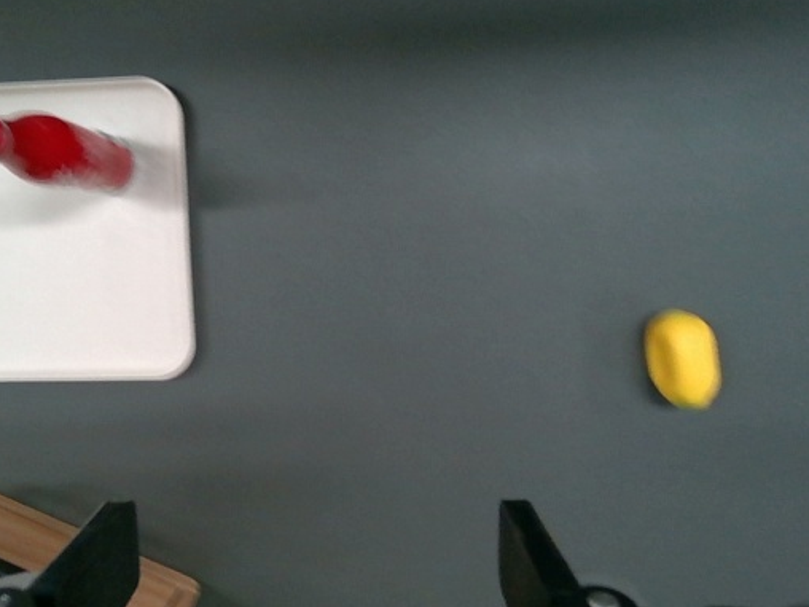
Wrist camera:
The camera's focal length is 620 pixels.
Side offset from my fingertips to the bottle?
left: 196 millimeters
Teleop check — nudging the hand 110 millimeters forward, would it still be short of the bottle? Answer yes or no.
yes
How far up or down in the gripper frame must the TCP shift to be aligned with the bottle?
up: 122 millimeters
